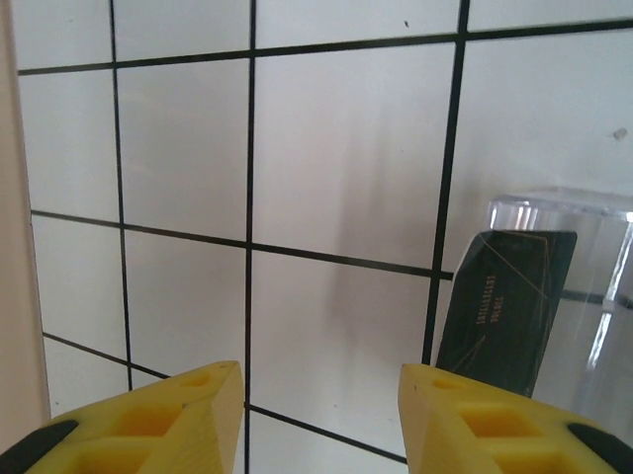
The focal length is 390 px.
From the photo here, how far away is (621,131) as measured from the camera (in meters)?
0.140

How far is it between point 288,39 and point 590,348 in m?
0.189

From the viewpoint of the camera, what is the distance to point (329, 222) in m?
0.194

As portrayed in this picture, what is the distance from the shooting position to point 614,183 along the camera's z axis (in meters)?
0.143

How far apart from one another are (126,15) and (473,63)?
198 millimetres

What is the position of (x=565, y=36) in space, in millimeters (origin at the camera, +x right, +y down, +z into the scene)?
(92, -75, 143)

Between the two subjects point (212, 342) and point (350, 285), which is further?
point (212, 342)

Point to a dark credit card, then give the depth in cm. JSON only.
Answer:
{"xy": [506, 309], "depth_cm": 11.7}

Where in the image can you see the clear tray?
(593, 211)

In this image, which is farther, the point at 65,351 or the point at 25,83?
the point at 65,351

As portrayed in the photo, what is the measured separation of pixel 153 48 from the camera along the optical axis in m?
0.223

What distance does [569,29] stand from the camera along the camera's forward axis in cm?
14.2

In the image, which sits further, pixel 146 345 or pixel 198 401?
pixel 146 345

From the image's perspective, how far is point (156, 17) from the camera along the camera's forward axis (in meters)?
0.218

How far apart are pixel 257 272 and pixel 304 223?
0.041m

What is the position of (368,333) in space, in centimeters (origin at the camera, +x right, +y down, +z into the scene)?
(2.7, 4.7, 19.5)

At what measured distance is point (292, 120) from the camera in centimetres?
19.4

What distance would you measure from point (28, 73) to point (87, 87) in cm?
6.2

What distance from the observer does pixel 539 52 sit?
0.147m
